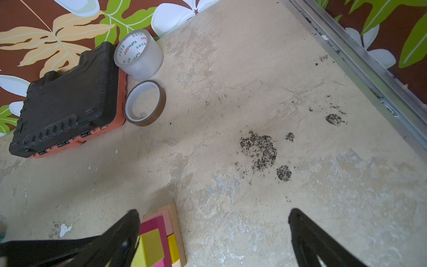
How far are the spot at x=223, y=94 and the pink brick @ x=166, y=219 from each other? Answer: 20.3 centimeters
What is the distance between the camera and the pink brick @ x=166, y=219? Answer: 20.6 centimeters
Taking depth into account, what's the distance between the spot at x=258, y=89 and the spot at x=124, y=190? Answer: 28.8 centimeters
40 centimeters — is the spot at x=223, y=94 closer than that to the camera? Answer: yep
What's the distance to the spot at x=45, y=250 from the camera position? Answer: 12.4 centimeters
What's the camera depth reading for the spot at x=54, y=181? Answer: 33.3 centimeters
